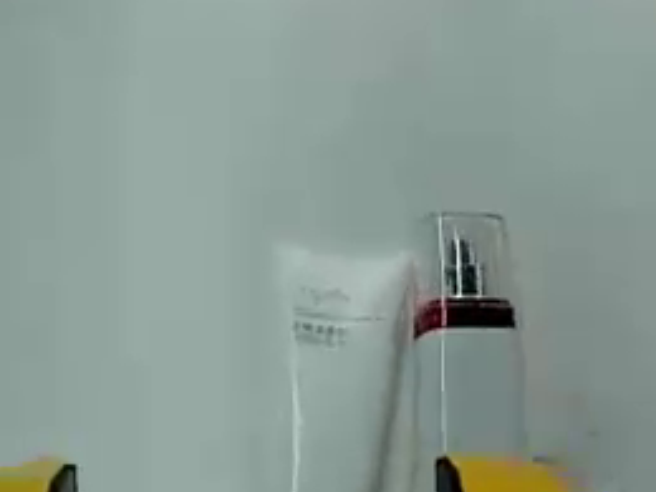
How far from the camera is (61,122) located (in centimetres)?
27.5

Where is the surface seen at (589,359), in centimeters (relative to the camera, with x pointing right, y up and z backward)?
(12.0, -5.2, -21.9)

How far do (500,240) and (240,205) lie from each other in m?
0.12

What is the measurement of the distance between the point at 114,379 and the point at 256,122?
147 mm

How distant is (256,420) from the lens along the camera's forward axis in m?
0.21

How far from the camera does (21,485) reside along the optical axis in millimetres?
85

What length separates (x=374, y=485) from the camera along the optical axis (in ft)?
0.66

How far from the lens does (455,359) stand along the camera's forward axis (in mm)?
195

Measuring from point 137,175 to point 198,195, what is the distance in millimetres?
36

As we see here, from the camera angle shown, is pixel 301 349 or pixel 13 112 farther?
pixel 13 112

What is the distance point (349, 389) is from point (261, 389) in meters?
0.04

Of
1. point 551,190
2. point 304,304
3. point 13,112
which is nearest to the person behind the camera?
point 304,304

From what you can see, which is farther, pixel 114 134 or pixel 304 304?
pixel 114 134

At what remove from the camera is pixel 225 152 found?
26.3 centimetres

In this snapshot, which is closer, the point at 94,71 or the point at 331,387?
the point at 331,387

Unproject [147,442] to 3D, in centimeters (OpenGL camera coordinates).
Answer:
(-7.4, -8.5, -20.6)

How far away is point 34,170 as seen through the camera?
26.2 cm

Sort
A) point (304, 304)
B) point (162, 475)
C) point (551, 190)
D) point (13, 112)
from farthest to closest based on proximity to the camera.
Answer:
1. point (13, 112)
2. point (551, 190)
3. point (304, 304)
4. point (162, 475)

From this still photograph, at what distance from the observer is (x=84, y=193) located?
10.06 inches

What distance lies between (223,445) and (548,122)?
230 mm

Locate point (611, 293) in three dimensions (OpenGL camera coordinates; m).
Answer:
(0.138, -0.024, -0.231)

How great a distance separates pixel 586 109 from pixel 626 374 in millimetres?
147

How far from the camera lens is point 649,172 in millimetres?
257
